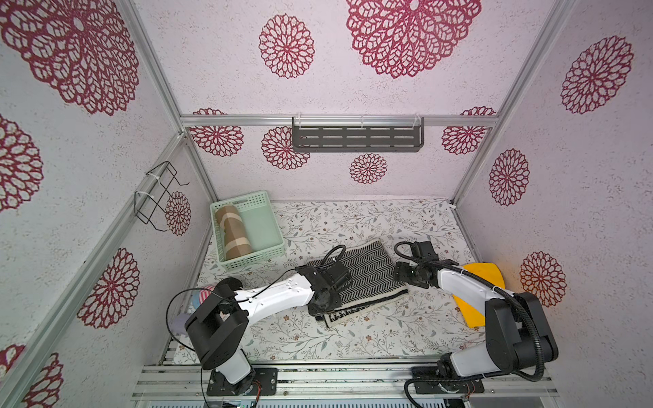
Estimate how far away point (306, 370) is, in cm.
78.6
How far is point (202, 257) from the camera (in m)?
1.064
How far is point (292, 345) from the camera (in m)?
0.827
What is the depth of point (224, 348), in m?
0.445
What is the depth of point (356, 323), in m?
0.872
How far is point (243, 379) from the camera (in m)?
0.639
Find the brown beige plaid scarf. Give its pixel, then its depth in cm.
(237, 242), 100.3 cm
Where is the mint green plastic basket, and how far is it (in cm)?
(246, 230), 116.0 cm
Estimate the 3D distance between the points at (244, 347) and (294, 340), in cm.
16.2
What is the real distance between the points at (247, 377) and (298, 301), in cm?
27.2
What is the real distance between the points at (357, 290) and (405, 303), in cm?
17.9
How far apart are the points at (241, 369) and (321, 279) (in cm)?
29.1
